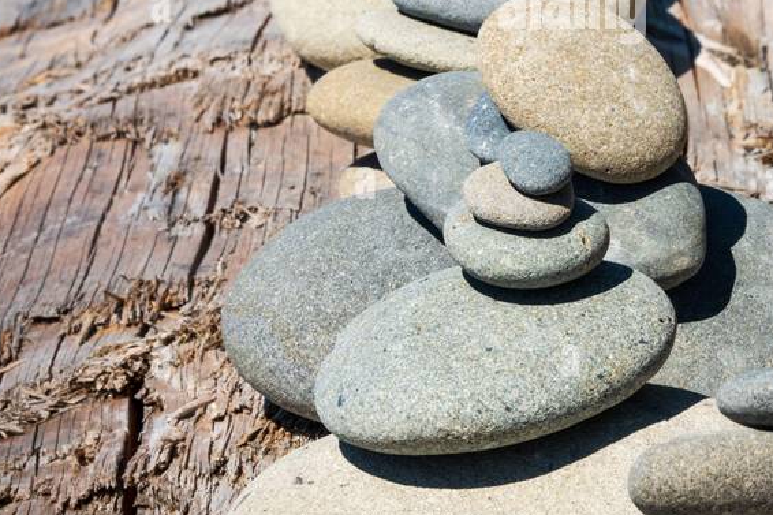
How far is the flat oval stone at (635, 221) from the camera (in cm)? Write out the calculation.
Edges: (580, 201), (704, 202)
Real size ≈ 17.1 cm
Size in the image = √((704 − 580)² + (202 − 201)²) = 124 px
Focal length ≈ 1570 px
Distance = focal length × real size ÷ size in the image = 1570 × 17.1 ÷ 124 = 216.5 cm
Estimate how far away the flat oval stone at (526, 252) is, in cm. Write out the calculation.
Edges: (444, 244), (609, 241)
Real size ≈ 21.0 cm
Size in the image = √((609 − 444)² + (244 − 241)²) = 165 px
Distance = focal length × real size ÷ size in the image = 1570 × 21.0 ÷ 165 = 199.8 cm
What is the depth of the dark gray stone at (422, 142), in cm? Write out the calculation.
Edges: (453, 72), (439, 230)
Real size ≈ 22.7 cm
Size in the image = √((453 − 439)² + (230 − 72)²) = 159 px
Distance = focal length × real size ÷ size in the image = 1570 × 22.7 ÷ 159 = 224.1 cm
